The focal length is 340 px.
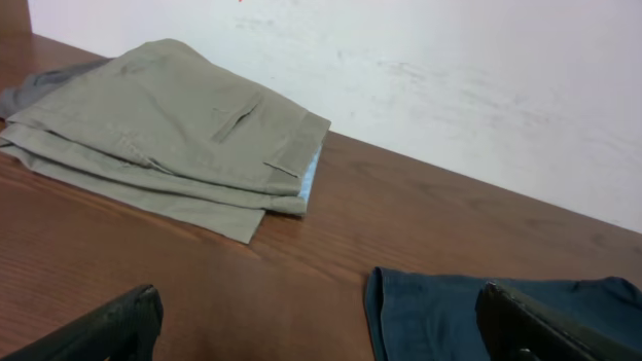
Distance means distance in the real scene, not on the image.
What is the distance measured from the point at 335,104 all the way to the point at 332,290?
1.164ft

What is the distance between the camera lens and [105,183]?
0.332 meters

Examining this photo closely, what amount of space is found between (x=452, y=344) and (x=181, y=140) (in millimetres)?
346

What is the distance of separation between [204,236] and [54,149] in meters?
0.173

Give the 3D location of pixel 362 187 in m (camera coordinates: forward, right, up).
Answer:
(0.480, 0.059, -0.010)

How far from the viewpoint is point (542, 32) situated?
0.492 meters

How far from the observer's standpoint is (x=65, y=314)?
0.737 ft

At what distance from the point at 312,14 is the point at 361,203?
298 millimetres

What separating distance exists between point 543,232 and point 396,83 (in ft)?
1.109

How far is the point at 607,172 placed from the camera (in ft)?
1.934

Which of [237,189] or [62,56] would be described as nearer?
[237,189]

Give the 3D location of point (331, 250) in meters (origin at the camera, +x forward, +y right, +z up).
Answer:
(0.356, 0.011, -0.074)

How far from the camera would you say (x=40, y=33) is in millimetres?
580

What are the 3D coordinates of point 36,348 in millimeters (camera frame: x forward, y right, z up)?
(60, -52, -30)

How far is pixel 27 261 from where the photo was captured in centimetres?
24.6

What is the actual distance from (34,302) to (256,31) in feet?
1.483

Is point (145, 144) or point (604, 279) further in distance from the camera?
point (604, 279)

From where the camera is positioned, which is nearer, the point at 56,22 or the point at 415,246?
the point at 415,246

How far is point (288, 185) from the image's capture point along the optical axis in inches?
14.63

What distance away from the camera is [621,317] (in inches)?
16.01

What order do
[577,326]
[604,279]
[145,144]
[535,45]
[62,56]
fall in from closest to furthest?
[577,326] < [145,144] < [604,279] < [535,45] < [62,56]

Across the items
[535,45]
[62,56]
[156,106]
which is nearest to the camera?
[156,106]

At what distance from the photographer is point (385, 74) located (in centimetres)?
54.4
